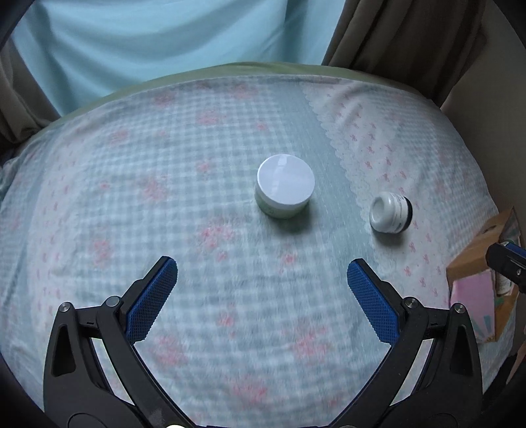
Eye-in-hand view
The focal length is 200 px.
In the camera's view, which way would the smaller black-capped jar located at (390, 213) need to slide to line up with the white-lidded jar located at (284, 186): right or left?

left

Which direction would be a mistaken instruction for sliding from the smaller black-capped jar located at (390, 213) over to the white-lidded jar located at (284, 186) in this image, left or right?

right

